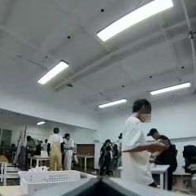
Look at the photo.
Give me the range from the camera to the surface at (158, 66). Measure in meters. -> It's 3.47m away.
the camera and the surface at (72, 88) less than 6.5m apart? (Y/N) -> Y
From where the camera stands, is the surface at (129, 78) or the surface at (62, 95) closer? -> Should be the surface at (129, 78).
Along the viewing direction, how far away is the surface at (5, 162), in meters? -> 1.95m or so.
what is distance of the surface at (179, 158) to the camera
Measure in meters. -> Around 3.61m.
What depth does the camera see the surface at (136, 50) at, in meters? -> The surface at (136, 50) sits about 2.87m away.
